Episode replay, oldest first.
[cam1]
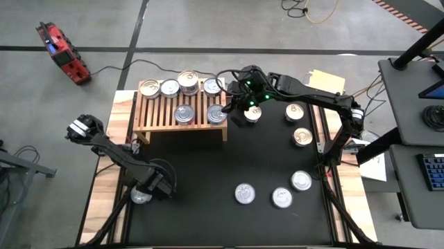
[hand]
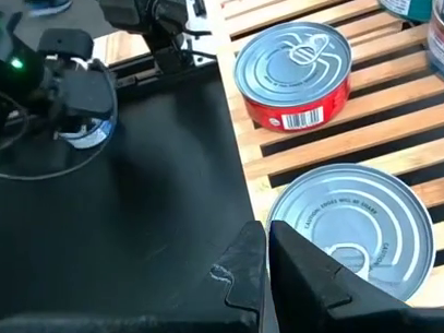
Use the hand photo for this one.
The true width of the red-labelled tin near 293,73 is 8.2 cm.
